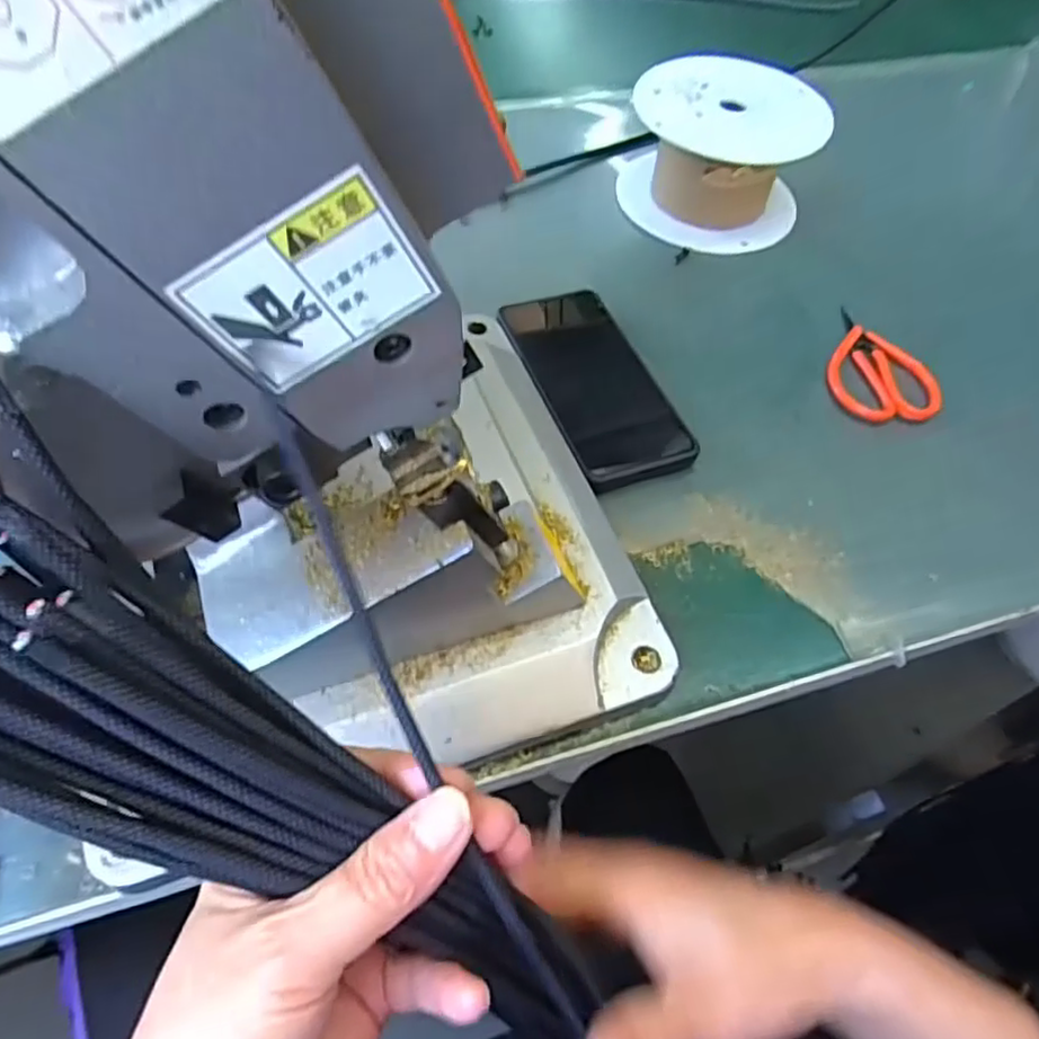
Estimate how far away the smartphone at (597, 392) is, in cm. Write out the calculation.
Edge pixels: (551, 297), (652, 478)
Physical size across the line of sight ≈ 13.5 cm
Size in the image = sqrt((652 - 551)^2 + (478 - 297)^2) = 207 px
Focal length ≈ 740 px
Depth = focal length * physical size / size in the image = 740 * 13.5 / 207 = 48.3 cm
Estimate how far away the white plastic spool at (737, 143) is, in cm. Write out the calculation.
Edge pixels: (636, 113), (834, 114)
Physical size across the line of sight ≈ 15.7 cm
Size in the image = sqrt((834 - 636)^2 + (114 - 113)^2) = 198 px
Depth = focal length * physical size / size in the image = 740 * 15.7 / 198 = 58.7 cm
